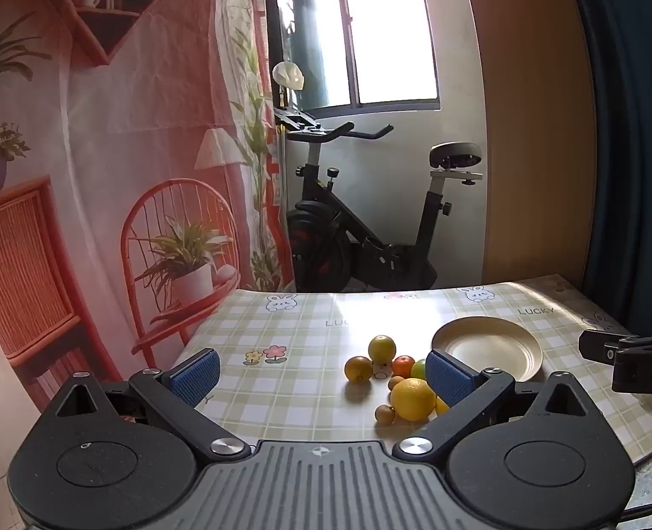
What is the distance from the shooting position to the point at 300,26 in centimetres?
153.7

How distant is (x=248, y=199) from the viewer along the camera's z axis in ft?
3.442

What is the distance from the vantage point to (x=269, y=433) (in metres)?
0.374

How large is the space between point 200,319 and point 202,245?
0.203m

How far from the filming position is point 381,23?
130.7cm

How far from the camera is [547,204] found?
671 millimetres

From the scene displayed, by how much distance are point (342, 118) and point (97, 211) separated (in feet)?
4.214

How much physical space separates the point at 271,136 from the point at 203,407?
1095 millimetres

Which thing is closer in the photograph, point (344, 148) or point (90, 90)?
point (90, 90)

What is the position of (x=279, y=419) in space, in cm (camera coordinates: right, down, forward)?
(-6.4, 21.0, 39.8)

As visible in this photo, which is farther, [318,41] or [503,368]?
[318,41]

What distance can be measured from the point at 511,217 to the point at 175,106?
0.932 m

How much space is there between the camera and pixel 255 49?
103.2cm

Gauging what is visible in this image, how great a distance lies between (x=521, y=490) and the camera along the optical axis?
0.040 meters

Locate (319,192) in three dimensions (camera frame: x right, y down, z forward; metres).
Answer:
(-0.029, -0.327, 1.418)

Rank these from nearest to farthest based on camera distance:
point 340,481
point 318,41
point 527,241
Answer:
point 340,481
point 527,241
point 318,41

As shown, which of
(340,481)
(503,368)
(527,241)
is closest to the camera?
(340,481)

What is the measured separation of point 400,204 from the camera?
154.1 cm

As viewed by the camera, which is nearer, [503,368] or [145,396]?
[145,396]

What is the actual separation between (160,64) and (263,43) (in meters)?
0.629

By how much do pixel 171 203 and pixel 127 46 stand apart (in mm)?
433

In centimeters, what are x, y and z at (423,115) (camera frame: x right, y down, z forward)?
(44.1, -67.8, 128.8)

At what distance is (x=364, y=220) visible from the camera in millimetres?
1658
